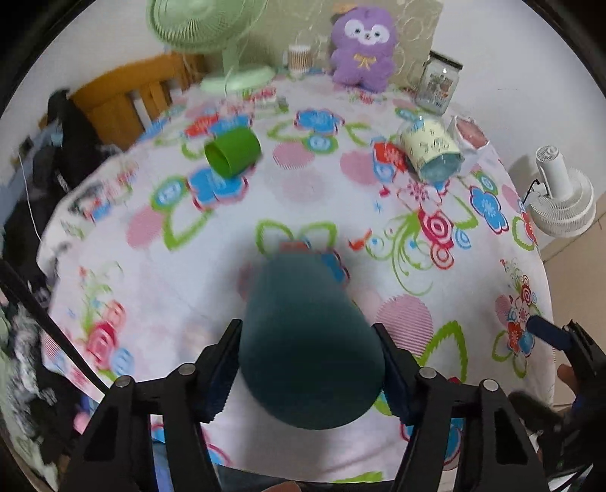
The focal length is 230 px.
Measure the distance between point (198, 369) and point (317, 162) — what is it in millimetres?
256

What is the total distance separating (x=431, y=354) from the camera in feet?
0.574

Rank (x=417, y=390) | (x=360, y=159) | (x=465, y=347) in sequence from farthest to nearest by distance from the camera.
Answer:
(x=360, y=159) → (x=465, y=347) → (x=417, y=390)

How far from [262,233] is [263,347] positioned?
0.522 ft

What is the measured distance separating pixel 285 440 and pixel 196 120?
452mm

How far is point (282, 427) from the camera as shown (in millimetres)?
148

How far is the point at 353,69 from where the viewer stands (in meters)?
0.344

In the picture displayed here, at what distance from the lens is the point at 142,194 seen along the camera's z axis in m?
0.241

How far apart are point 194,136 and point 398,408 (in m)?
0.393

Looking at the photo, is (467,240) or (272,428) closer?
(272,428)

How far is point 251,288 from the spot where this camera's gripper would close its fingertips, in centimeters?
8.2

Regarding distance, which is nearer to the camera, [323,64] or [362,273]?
[362,273]

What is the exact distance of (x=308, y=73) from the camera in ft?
1.353

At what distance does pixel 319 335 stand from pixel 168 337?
16.3 centimetres

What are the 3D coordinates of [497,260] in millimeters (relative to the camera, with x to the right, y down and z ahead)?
(240, -4, 218)

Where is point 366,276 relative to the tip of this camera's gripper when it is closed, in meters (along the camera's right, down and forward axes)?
(0.055, -0.024, 0.074)

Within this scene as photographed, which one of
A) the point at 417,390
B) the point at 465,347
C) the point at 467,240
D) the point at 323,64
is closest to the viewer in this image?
the point at 417,390

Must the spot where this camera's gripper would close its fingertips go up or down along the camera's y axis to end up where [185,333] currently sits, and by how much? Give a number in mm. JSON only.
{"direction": "down", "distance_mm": 26}

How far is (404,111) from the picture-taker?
0.350 metres

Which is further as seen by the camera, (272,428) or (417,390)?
(272,428)

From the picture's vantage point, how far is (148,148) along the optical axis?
28.5 centimetres

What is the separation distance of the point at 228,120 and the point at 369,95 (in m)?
0.281

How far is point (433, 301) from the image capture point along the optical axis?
19.6cm

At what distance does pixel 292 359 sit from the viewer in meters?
0.074

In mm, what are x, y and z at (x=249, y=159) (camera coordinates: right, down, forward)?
(-63, -118, 238)

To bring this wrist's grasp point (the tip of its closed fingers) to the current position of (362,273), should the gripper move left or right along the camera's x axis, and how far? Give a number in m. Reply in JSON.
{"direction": "right", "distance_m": 0.051}

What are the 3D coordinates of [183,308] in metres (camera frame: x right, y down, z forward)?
(-0.109, 0.039, 0.185)
